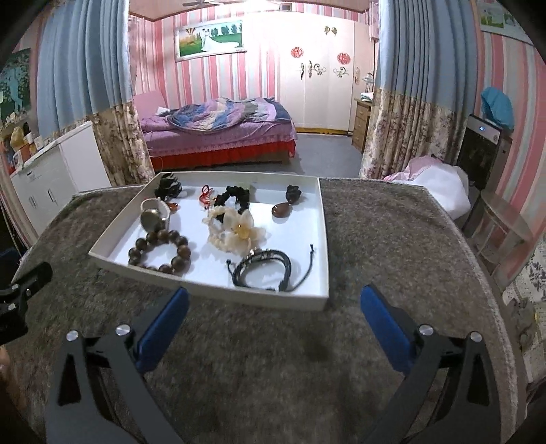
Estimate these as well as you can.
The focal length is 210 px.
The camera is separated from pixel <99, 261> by 24.0 cm.
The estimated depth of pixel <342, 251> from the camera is 29.9 cm.
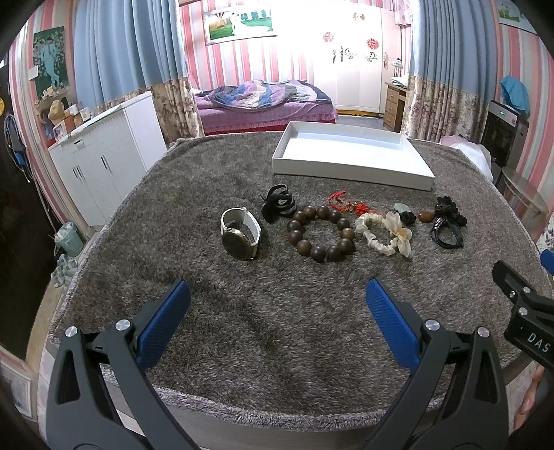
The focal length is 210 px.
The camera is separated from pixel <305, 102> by 214.1 cm.
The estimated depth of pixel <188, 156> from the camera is 55.9 cm.
